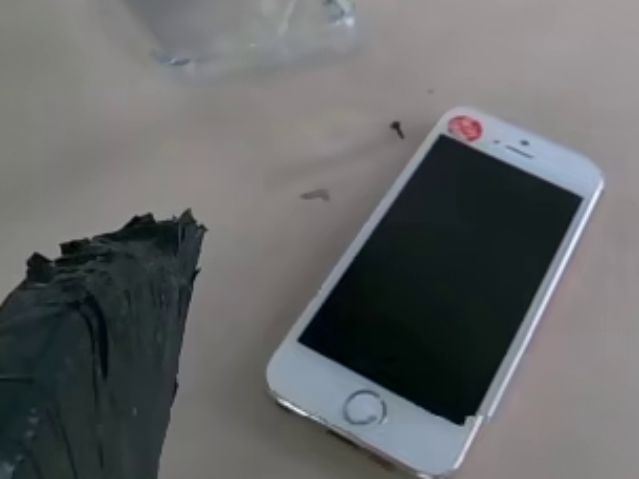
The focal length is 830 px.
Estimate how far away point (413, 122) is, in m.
0.271
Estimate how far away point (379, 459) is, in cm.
20.0
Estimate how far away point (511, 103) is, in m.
0.280
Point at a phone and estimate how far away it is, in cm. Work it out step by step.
Location: (440, 290)
Endpoints: (353, 240), (532, 332)
Span in the image = √((532 - 353)² + (332 - 240)²) = 201 px
Physical span ≈ 5.5 cm
Distance = focal length × physical span / span in the image = 830 × 5.5 / 201 = 22.7 cm
